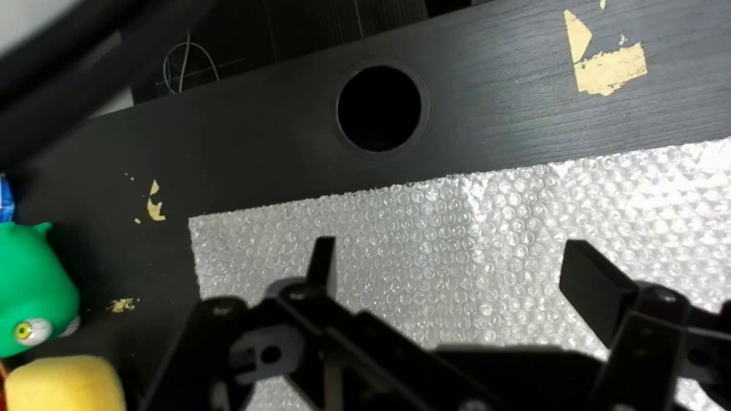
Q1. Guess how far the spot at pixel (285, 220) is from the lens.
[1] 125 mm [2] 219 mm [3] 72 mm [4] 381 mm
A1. 4

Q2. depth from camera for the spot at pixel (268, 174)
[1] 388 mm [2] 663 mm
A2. 1

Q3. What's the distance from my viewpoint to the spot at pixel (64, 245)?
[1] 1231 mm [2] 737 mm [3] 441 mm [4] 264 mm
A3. 3

